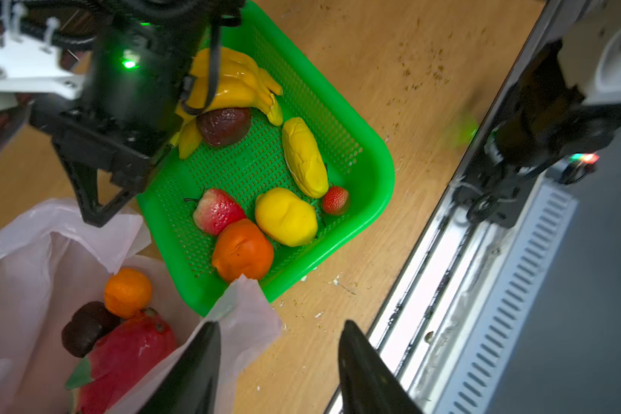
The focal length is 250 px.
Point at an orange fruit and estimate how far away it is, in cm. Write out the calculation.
Position in the image: (244, 248)
Edges: (217, 272), (265, 236)
Span in the image = sqrt((265 - 217)^2 + (272 - 236)^2) = 60 px
Actual span: about 6.6 cm
Depth = focal length * actual span / span in the image = 250 * 6.6 / 60 = 27.5 cm
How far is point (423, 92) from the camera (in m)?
0.387
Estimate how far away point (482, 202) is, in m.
0.317
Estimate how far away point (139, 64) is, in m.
0.151
